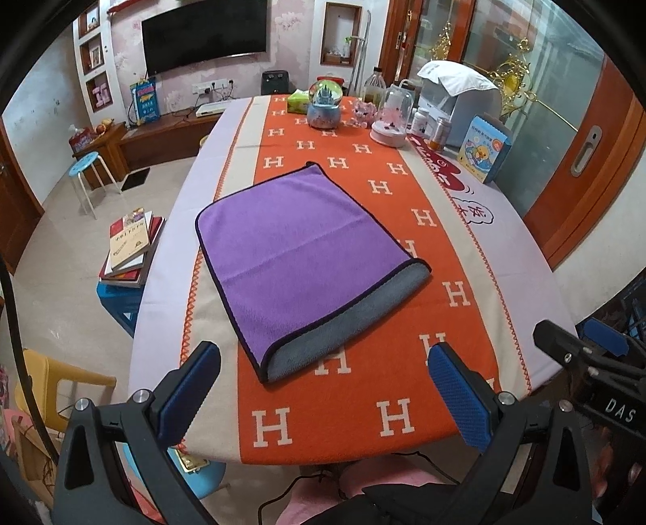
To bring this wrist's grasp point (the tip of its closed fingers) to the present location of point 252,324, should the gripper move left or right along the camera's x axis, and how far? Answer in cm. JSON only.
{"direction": "left", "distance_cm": 8.9}

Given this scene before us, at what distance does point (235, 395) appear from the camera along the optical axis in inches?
10.31

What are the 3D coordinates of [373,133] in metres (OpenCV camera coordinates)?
(0.149, -0.406, 0.625)

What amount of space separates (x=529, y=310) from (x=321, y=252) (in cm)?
42.4

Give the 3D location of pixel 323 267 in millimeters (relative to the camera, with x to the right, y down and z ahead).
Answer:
(2, -9, 369)

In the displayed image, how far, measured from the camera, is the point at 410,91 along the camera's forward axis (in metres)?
0.709

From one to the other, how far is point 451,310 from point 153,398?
0.389m

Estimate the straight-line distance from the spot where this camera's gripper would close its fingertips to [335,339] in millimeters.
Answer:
177

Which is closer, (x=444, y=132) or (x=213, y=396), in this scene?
(x=213, y=396)

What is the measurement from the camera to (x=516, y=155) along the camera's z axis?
62.4 centimetres

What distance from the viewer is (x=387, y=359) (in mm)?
303

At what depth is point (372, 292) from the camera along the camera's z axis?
1.117 ft

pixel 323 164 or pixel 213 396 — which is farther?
pixel 323 164

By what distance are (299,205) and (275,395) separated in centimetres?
31.9

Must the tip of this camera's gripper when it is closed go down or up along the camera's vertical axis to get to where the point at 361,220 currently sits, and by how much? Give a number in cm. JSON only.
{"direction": "up", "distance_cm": 13.0}

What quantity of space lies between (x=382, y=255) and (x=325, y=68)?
206.4 centimetres

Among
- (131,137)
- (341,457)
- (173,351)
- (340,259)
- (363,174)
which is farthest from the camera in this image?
(131,137)

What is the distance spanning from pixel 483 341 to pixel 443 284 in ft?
0.388

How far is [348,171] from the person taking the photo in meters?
0.527

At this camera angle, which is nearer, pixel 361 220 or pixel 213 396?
pixel 213 396

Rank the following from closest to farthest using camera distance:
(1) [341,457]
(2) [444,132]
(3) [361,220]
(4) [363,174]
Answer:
(1) [341,457] → (3) [361,220] → (4) [363,174] → (2) [444,132]

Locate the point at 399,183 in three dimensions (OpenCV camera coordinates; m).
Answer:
(0.176, -0.205, 0.520)

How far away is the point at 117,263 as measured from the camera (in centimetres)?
54.3

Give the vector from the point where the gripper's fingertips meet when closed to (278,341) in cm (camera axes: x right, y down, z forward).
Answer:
(-5.0, 4.5, 15.0)

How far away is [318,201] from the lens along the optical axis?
1.477 ft

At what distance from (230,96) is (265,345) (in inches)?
91.64

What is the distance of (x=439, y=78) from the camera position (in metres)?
0.532
